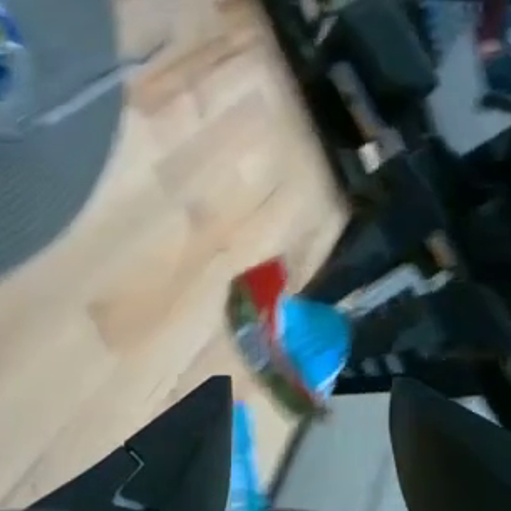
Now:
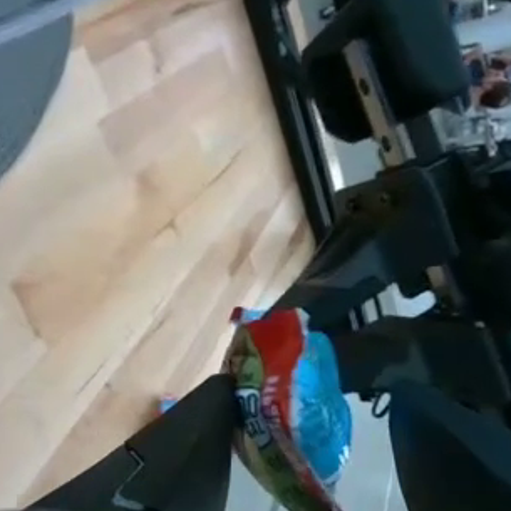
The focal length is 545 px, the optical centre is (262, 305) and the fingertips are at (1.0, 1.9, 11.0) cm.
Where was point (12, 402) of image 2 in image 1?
[93, 406]
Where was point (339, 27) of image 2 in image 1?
[320, 55]
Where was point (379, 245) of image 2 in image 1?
[378, 225]
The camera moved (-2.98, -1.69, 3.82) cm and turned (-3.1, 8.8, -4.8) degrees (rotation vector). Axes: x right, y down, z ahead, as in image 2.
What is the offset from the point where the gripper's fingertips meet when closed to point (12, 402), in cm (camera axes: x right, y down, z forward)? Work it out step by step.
Same point in image 1: (93, 406)
Lens distortion: small
Without the rotation = (93, 406) rotated by (3.1, -8.8, 4.8) degrees = (-10, 362)
Parallax in y = 362 - 402 = -40 px
Pixels from centre = 362 - 305 = 57 px
Depth = (focal length * move down - pixels from centre * move ahead) / parallax = (545 * (-1.69) - 57 * 3.82) / (-40) = (-921.05 - 217.74) / (-40) = -1138.79 / (-40) = 28.5 cm
Right of the camera ~ -13.2 cm
Down from the camera ~ 5.2 cm
Offset = (right, down, depth) - fingertips = (-13.2, 5.2, 28.5) - (1.0, 1.9, 11.0) = (-14.2, 3.3, 17.5) cm
If I closed now, would that point be between the fingertips? no
